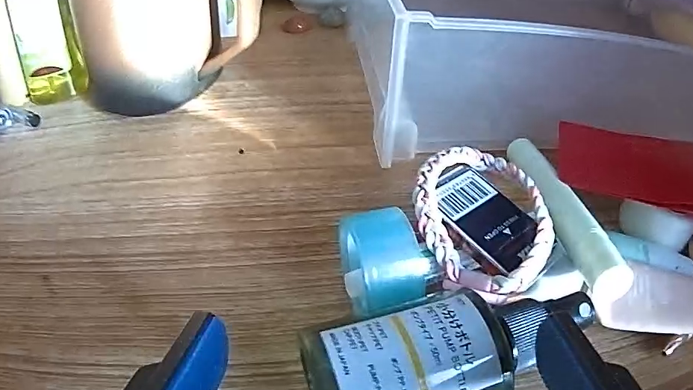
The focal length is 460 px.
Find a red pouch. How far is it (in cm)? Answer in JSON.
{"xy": [672, 178], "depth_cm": 17.8}
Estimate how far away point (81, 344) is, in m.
0.137
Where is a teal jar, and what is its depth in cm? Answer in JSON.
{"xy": [385, 258], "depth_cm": 13.8}
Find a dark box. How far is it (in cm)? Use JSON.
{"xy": [482, 228], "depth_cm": 15.6}
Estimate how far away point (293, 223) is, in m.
0.191
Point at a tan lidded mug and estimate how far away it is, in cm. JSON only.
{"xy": [143, 6], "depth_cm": 19.0}
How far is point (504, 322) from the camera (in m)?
0.122
